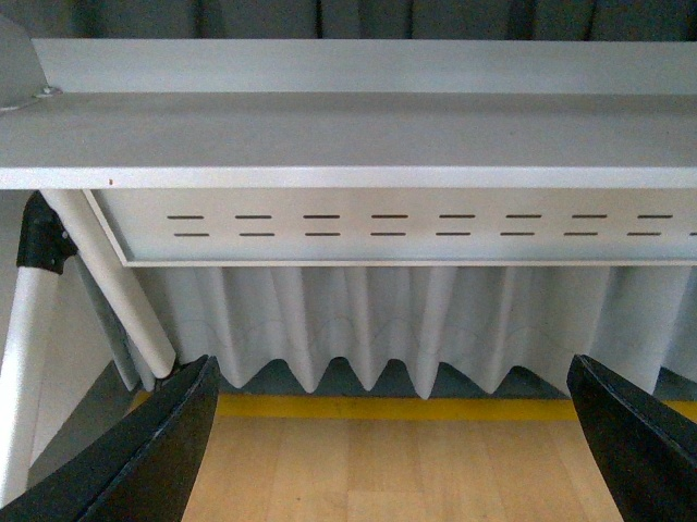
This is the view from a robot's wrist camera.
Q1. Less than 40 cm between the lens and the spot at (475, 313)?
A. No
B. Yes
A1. A

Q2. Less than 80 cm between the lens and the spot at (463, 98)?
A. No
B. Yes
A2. B

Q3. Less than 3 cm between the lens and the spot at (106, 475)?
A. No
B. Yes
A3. A

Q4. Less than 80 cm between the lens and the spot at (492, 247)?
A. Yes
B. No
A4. A

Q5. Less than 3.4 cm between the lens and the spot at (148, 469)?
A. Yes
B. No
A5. B

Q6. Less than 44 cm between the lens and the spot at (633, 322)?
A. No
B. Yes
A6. A

